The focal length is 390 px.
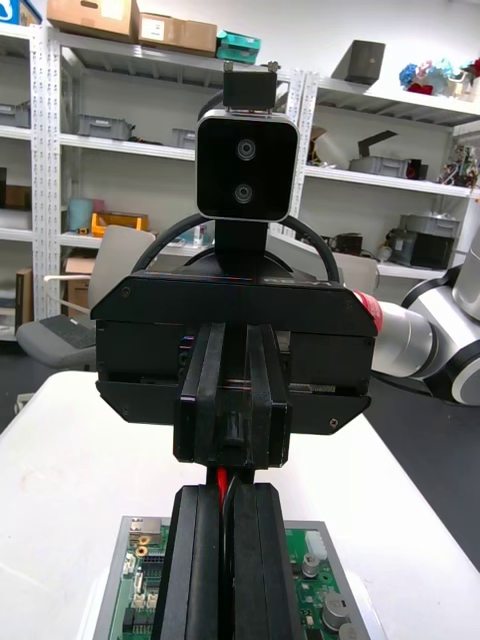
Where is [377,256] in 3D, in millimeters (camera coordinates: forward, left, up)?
(3178, -1143, 505)

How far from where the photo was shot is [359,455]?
0.761 meters

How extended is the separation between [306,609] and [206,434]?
0.885 ft

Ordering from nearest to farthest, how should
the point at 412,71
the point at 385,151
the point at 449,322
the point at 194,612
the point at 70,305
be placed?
the point at 194,612, the point at 449,322, the point at 70,305, the point at 412,71, the point at 385,151

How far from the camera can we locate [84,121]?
239.5 cm

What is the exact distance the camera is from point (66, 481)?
0.599m

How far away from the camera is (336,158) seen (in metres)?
2.820

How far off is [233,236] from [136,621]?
271mm

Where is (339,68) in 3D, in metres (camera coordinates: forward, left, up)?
(2.462, -0.652, 1.588)

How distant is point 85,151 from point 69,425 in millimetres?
2609

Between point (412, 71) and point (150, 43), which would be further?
point (412, 71)

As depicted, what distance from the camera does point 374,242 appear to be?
3231 millimetres

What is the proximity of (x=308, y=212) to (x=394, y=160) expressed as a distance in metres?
0.725

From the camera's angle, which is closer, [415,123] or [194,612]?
[194,612]

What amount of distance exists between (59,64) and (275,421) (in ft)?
9.283

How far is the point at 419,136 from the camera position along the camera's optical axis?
2.908 meters

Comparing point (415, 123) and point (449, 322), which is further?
point (415, 123)

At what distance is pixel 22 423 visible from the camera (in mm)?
731

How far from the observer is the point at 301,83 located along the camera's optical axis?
240.8cm

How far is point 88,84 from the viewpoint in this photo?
2637 millimetres

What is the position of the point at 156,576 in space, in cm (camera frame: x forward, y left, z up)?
(30.1, 6.2, -20.1)

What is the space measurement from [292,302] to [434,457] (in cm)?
223.1

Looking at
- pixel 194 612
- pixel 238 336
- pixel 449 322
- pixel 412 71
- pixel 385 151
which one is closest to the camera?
pixel 194 612
